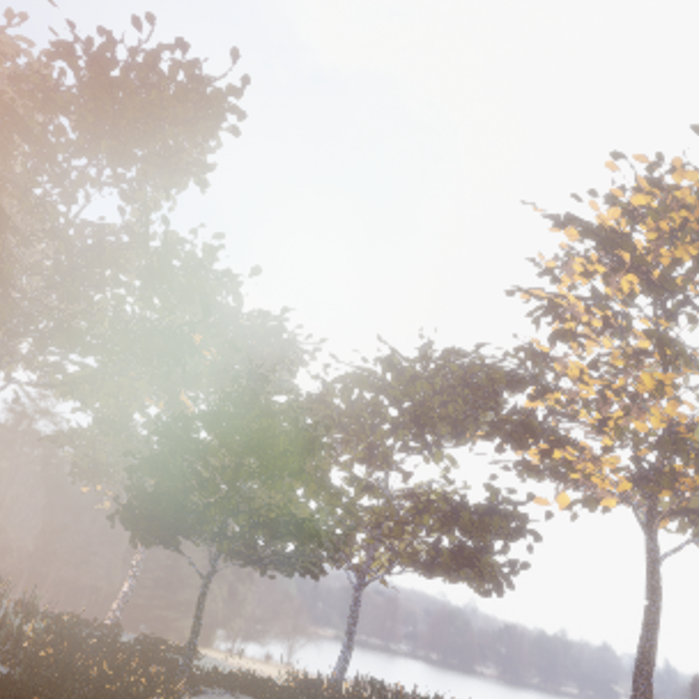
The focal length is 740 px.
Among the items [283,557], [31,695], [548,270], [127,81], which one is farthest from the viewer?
[548,270]

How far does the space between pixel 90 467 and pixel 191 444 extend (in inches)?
1059

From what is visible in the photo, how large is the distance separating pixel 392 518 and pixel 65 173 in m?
23.3

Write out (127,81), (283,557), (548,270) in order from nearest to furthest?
(283,557)
(127,81)
(548,270)

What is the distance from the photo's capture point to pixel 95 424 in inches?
1512

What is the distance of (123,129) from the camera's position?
106 feet

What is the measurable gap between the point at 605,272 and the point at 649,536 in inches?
582

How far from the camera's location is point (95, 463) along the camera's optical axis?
43.5m

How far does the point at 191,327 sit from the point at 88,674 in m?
14.9

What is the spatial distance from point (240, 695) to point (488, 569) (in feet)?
64.8

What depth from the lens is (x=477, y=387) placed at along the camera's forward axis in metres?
41.3

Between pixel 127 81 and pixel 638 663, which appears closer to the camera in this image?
pixel 127 81

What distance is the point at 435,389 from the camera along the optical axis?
1688 inches

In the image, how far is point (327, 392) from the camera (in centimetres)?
4292

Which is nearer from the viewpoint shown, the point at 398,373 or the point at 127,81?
the point at 127,81

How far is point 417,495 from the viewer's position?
150ft

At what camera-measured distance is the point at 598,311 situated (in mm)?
45262

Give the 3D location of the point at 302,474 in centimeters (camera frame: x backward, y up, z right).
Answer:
(-2242, -354, -147)

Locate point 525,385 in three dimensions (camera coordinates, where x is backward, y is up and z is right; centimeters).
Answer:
(-4021, -158, 919)

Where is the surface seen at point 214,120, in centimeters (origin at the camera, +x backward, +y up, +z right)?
(-3693, 1211, -709)

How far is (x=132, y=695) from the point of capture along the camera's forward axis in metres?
17.0

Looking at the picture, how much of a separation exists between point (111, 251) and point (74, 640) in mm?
14558

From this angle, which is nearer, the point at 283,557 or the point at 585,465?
the point at 283,557
